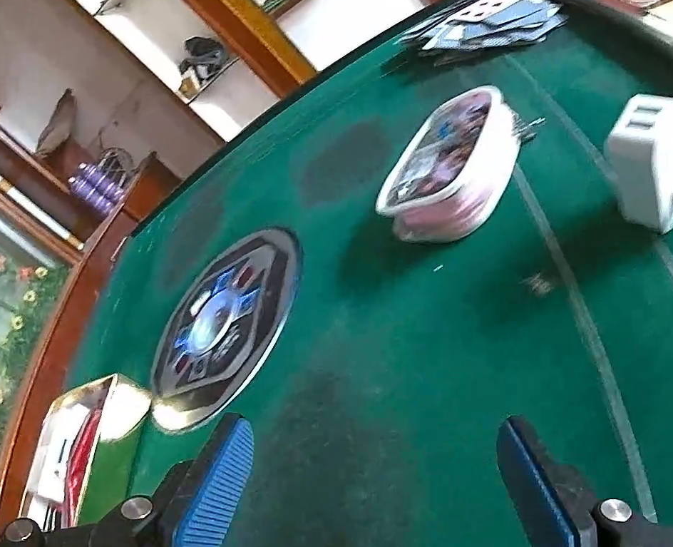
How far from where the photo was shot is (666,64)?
0.20 m

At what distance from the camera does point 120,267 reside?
75.3 centimetres

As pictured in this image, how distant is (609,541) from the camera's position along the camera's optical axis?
0.06m

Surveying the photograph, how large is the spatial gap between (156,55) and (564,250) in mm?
1637

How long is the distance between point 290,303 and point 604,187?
21.5cm

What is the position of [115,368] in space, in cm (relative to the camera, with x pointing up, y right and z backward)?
(-11.0, -27.3, -48.1)

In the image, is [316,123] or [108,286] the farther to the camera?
[108,286]

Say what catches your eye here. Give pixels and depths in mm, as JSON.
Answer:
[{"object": "picture lid", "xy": [450, 162], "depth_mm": 230}, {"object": "white plug adapter", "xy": [650, 162], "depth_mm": 131}]

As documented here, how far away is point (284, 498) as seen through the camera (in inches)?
8.10

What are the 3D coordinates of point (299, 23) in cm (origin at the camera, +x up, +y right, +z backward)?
(91.0, -14.9, -141.2)

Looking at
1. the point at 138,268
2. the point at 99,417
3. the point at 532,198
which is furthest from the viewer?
the point at 138,268

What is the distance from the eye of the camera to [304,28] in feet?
4.67

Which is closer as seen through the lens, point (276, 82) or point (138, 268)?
point (138, 268)

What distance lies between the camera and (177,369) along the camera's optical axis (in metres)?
0.36

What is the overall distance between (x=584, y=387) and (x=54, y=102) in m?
2.13

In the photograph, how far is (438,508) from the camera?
0.15 m

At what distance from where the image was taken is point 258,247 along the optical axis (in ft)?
1.29

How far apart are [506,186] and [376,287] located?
9.7 cm
